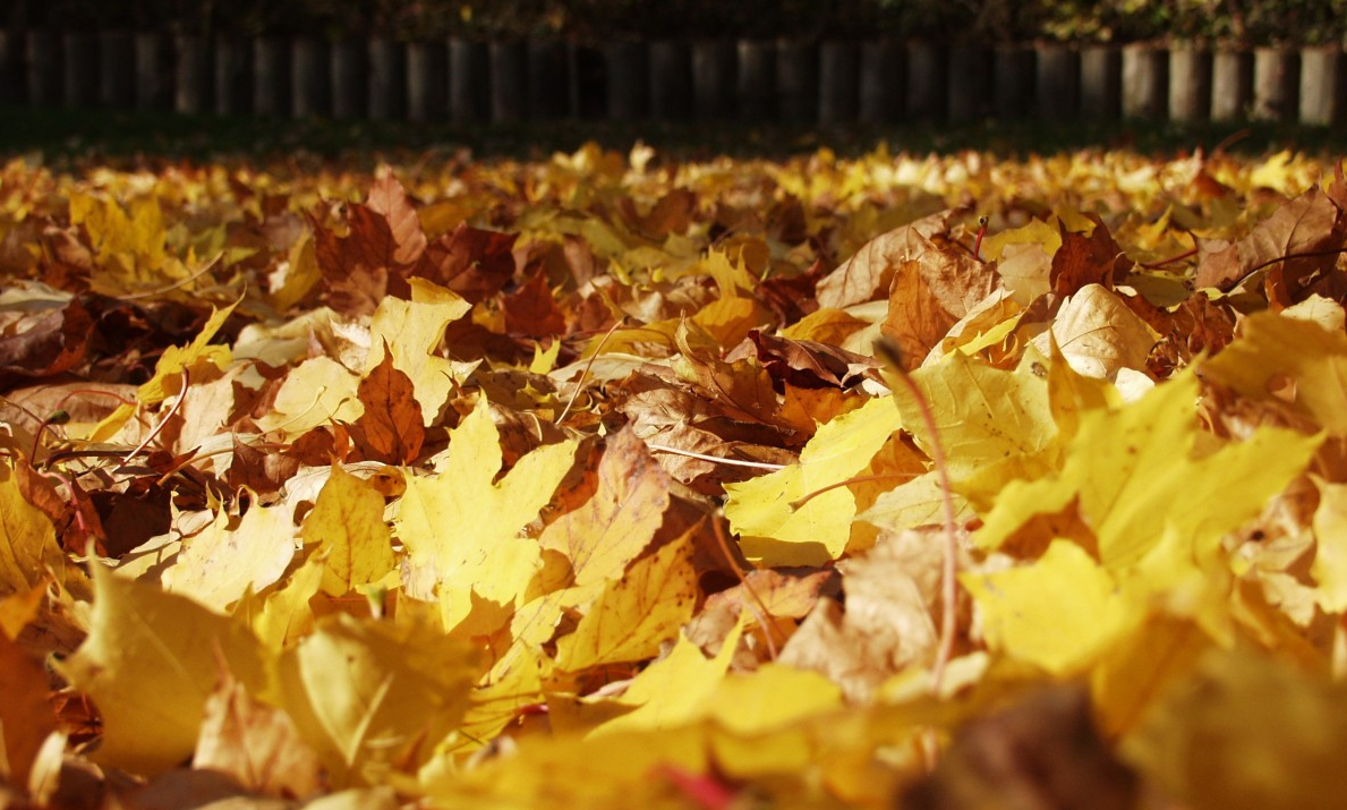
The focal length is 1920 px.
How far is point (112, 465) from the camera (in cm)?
86.3
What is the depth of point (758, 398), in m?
0.837
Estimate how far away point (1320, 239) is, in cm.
84.8
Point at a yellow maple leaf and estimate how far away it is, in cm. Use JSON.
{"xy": [1152, 477], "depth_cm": 52.1}
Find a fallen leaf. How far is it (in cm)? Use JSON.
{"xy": [154, 670], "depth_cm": 54.6}
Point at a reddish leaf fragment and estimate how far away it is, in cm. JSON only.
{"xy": [878, 263], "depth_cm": 101.7}
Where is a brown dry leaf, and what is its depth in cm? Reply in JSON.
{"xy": [875, 616], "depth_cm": 54.2}
